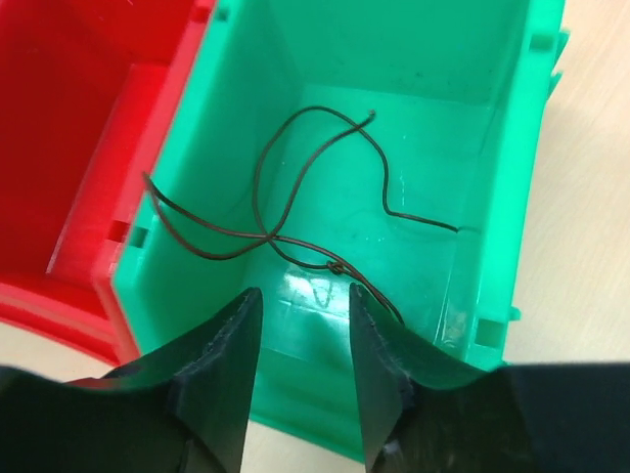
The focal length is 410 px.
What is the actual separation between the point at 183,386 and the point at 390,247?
144 millimetres

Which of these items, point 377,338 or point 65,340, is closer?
point 377,338

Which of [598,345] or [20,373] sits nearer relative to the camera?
[20,373]

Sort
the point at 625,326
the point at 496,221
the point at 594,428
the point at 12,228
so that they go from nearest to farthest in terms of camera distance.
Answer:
the point at 594,428
the point at 496,221
the point at 625,326
the point at 12,228

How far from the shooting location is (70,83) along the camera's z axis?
223mm

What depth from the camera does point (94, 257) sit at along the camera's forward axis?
0.231 meters

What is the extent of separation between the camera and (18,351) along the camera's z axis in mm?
230

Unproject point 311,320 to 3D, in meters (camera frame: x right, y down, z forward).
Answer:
(-0.002, 0.041, 0.194)

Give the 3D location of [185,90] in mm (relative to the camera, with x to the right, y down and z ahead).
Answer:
(-47, -53, 148)

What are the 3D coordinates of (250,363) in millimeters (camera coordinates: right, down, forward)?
(-19, 37, 117)

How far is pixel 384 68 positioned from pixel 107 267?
0.493 ft

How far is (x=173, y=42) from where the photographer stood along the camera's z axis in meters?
0.223

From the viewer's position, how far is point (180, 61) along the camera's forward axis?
153mm

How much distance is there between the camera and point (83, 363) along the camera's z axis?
0.219 meters

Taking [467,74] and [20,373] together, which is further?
[467,74]

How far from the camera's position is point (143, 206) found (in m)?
0.139

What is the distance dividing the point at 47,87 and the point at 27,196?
0.190 ft

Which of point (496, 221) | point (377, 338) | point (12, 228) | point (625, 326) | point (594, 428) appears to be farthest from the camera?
point (12, 228)

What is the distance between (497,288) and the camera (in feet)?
0.358

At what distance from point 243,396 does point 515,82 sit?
0.122m

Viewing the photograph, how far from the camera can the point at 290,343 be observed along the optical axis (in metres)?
0.193

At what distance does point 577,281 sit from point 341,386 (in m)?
0.114

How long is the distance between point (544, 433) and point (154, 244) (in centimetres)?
12.9
